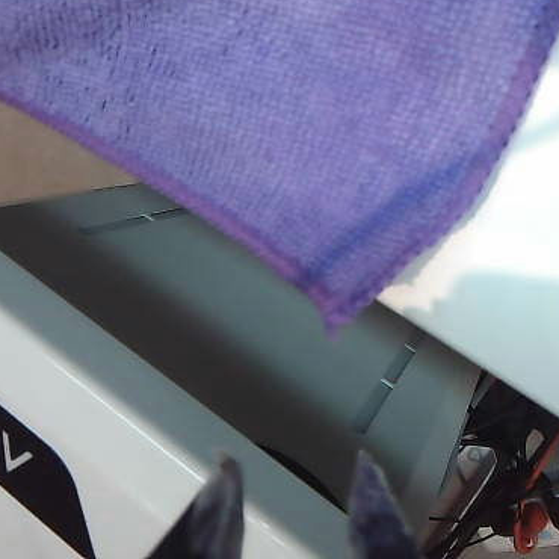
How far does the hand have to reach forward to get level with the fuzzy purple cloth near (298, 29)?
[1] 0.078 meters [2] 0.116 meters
[1] 0.078 meters

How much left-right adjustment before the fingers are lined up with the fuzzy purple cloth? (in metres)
0.007 meters to the left

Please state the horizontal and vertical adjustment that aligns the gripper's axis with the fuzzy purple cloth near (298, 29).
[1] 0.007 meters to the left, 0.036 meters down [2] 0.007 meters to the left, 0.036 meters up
[2] 0.007 meters to the left, 0.036 meters up

